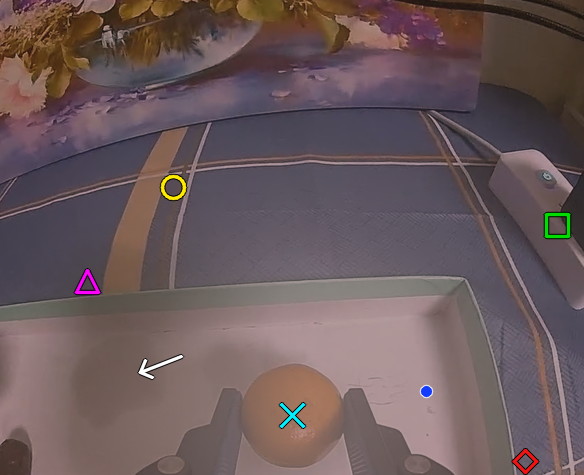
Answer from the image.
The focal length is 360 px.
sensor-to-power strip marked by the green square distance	174 millimeters
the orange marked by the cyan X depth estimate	95 millimeters
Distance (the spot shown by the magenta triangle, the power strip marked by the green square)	290 millimeters
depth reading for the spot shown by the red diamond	113 millimeters
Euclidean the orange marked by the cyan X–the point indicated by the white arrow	98 millimeters
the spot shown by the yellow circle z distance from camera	241 millimeters
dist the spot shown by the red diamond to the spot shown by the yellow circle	268 millimeters
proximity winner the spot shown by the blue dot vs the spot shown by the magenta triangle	the spot shown by the blue dot
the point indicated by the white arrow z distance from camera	156 millimeters
